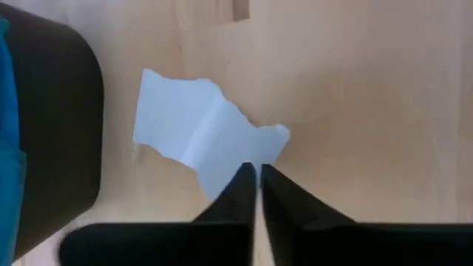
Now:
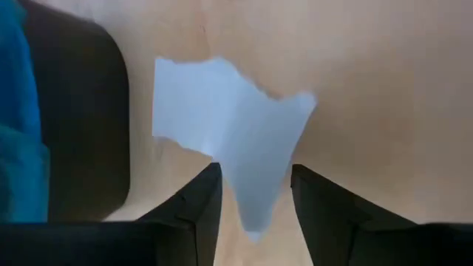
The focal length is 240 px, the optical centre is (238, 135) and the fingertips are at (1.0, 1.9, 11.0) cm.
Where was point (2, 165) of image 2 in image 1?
out of view
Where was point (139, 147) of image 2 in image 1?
[113, 151]
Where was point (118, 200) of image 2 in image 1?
[88, 203]
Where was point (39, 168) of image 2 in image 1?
[15, 173]
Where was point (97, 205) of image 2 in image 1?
[68, 208]
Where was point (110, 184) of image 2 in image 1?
[80, 187]
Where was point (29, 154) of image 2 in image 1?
[5, 160]
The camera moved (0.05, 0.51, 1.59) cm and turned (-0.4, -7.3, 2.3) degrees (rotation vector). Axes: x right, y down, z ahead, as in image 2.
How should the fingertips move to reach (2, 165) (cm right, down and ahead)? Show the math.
Match in image 1: out of view, so can't triangulate
Estimated depth ≈ 9.4 cm
Right of the camera = (x - centre x) * depth / focal length = (2 - 238) * 9.4 / 240 = -9.2 cm
Down from the camera = (y - centre y) * depth / focal length = (165 - 135) * 9.4 / 240 = 1.2 cm
Offset = (right, down, depth) - fingertips = (-9.2, 1.2, 9.4) - (1.0, 1.9, 11.0) = (-10.2, -0.7, -1.6) cm
If I closed now, would that point be between the fingertips? no
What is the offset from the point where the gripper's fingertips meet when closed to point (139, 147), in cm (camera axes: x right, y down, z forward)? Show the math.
Match in image 1: (113, 151)
Lens distortion: small, but there's too little parallax to triangulate reliably
Estimated depth ≈ 16.8 cm
Right of the camera = (x - centre x) * depth / focal length = (139 - 238) * 16.8 / 240 = -6.9 cm
Down from the camera = (y - centre y) * depth / focal length = (147 - 135) * 16.8 / 240 = 0.8 cm
Offset = (right, down, depth) - fingertips = (-6.9, 0.8, 16.8) - (1.0, 1.9, 11.0) = (-7.9, -1.1, 5.8) cm
If I closed now, would that point be between the fingertips? no
